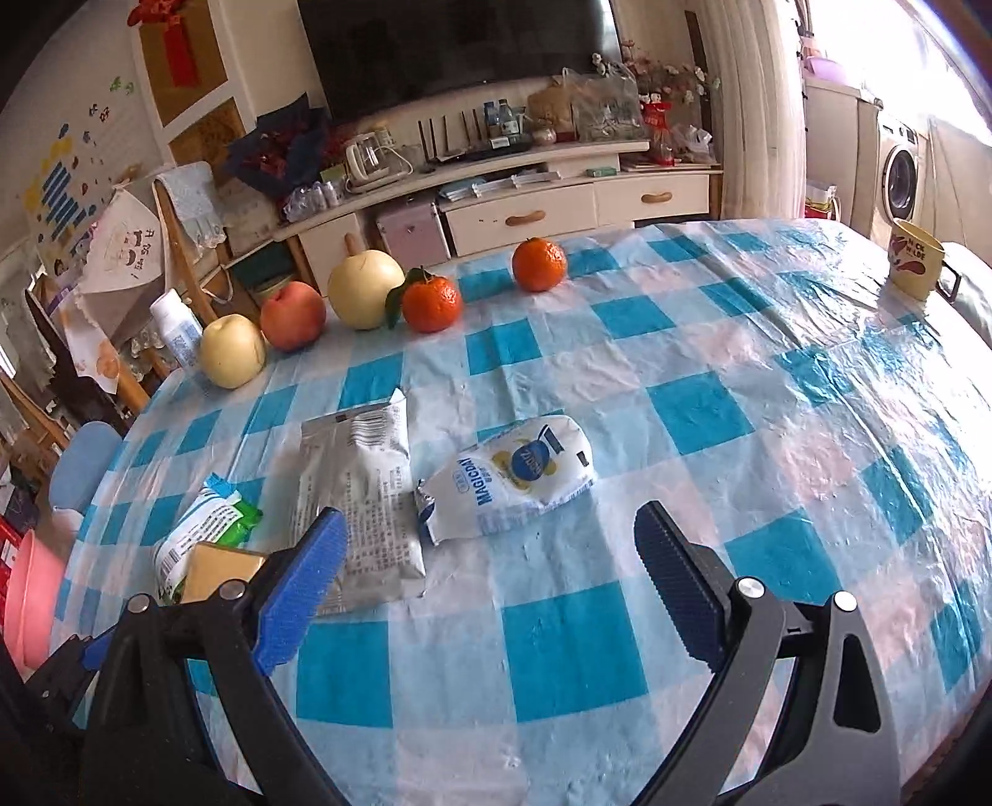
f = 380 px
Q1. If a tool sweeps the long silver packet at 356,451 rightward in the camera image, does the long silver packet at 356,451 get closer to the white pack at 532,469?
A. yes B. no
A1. A.

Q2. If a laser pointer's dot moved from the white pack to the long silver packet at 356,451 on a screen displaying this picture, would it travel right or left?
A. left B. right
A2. A.

